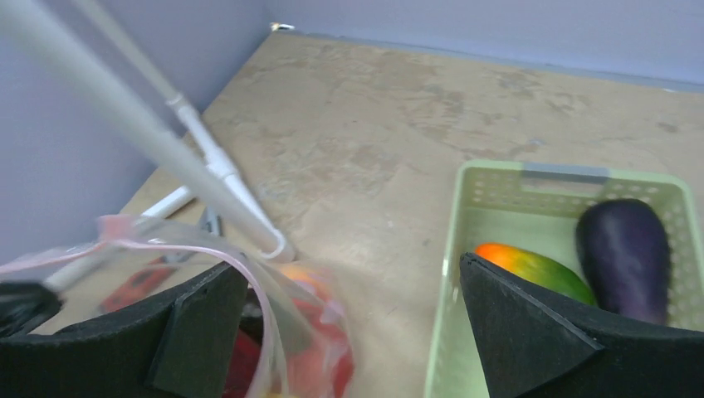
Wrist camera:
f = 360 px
Scanning this image right to left, as in Arabic, would you reach the pale green basket seen at <521, 201> before or after the centre? before
Would the horizontal pixel coordinate of the centre be smaller than that of the orange-green fruit seen at <524, 263>? yes
